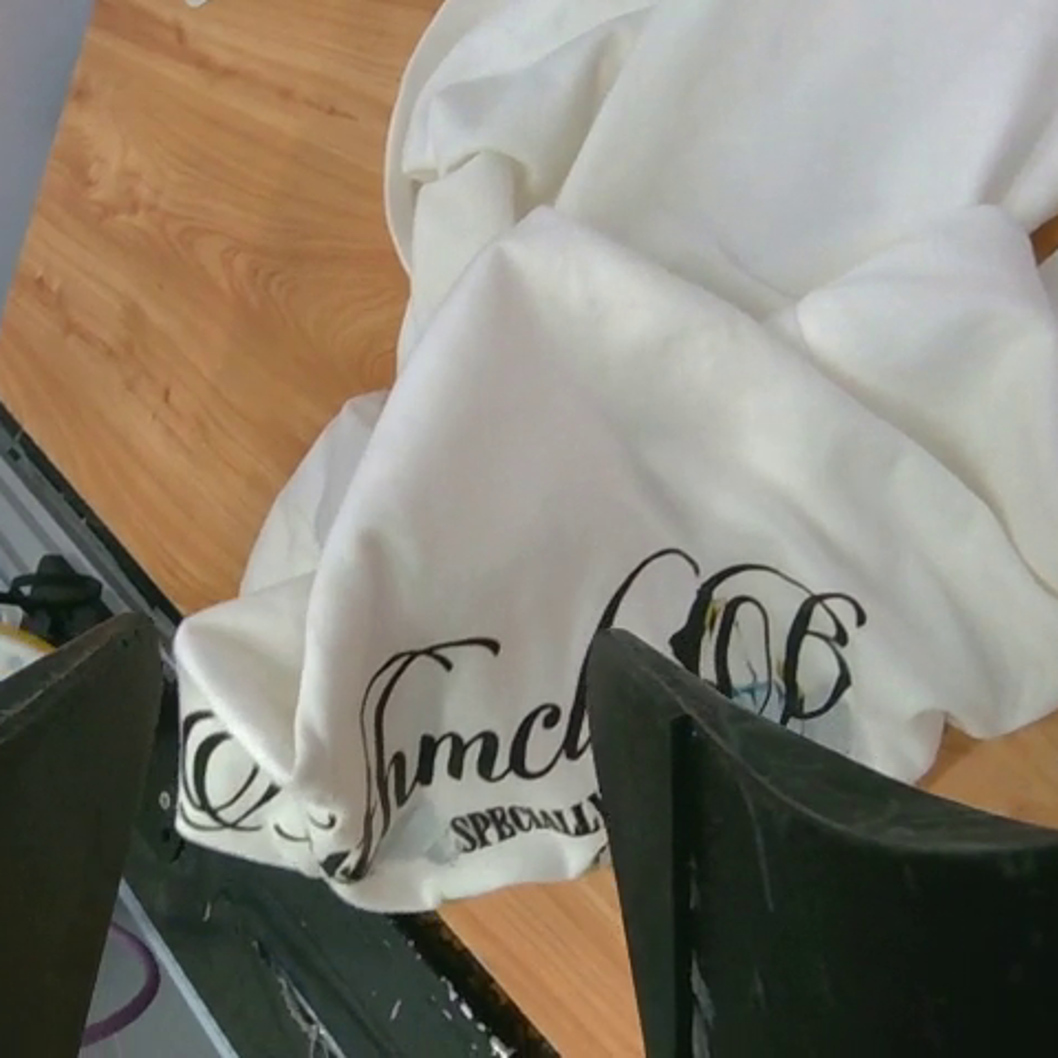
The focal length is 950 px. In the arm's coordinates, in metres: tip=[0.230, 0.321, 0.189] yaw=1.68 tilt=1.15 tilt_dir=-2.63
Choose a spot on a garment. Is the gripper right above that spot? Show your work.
Garment: at (803, 439)
Where the gripper would land: (697, 635)
Error right in the picture: about 0.026 m
Error up in the picture: about 0.046 m
Picture right, in the arm's axes = (cos(yaw), sin(yaw)) = (cos(1.68), sin(1.68)) = (-0.109, 0.994)
Picture up, in the arm's axes = (-sin(yaw), cos(yaw)) = (-0.994, -0.109)
Move = error right * picture right + error up * picture up = 0.026 * (-0.109, 0.994) + 0.046 * (-0.994, -0.109) = (-0.049, 0.021) m
Target = tip + move = (0.230, 0.321) + (-0.049, 0.021) = (0.181, 0.342) m
Distance to move = sqrt((-0.049)^2 + 0.021^2) = 0.053 m
Lined up (within 0.02 m)? 0.053 >= 0.02, so no
